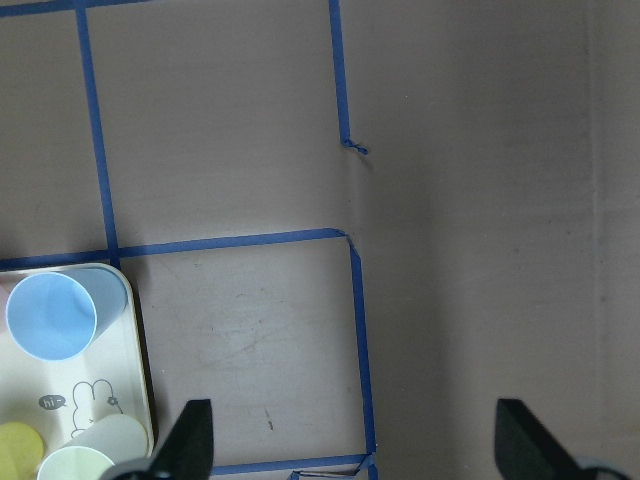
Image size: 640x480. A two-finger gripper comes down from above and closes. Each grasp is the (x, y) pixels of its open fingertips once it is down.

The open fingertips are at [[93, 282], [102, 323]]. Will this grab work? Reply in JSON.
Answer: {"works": false, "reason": "too_narrow"}

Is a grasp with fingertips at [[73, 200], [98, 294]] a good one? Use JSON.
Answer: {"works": false, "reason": "finger_hits_object"}

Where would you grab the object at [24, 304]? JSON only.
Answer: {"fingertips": [[65, 261], [90, 355]]}

